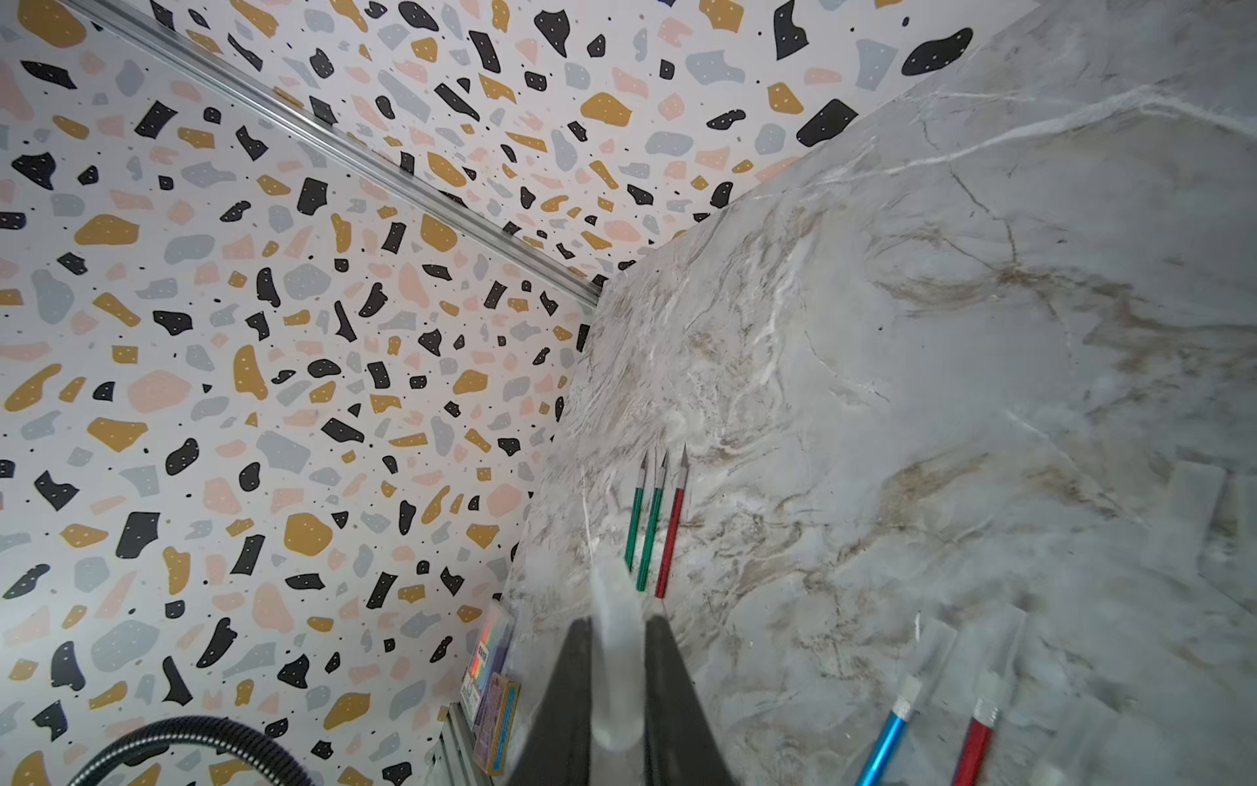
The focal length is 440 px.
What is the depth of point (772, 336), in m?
0.404
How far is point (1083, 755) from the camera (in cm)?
16.4
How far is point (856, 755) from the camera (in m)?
0.231
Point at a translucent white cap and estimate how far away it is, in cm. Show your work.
Location: (927, 659)
Opposite edges: (901, 717), (942, 622)
Apparent size = sqrt((942 - 901)^2 + (717 - 622)^2) = 103 px
Actual size ≈ 4.8 cm
Distance = focal length * actual size / apparent size = 440 * 4.8 / 103 = 20.5 cm
